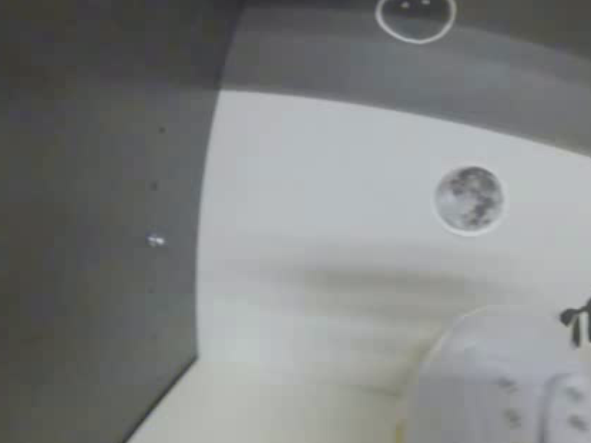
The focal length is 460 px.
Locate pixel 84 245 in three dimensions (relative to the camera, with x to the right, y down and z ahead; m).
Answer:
(-0.099, 0.007, 0.194)

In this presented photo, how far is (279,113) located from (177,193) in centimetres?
8.0

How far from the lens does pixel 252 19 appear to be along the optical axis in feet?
0.884

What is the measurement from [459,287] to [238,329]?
0.517 ft

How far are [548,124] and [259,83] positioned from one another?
0.175 meters

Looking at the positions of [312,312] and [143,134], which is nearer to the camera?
[143,134]

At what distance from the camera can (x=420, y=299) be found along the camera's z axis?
272 mm

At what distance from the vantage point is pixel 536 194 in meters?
0.237

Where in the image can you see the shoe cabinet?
[23, 262]

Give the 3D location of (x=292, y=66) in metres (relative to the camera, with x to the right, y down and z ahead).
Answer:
(-0.009, -0.108, 0.269)

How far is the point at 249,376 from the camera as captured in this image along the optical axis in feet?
1.031

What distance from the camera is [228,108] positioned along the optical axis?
11.21 inches

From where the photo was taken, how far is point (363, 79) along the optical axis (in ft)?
0.841

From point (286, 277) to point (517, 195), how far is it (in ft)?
0.509

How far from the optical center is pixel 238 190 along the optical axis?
294mm

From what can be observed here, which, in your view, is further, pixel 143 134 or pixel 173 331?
pixel 173 331

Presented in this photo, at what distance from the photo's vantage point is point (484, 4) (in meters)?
0.227
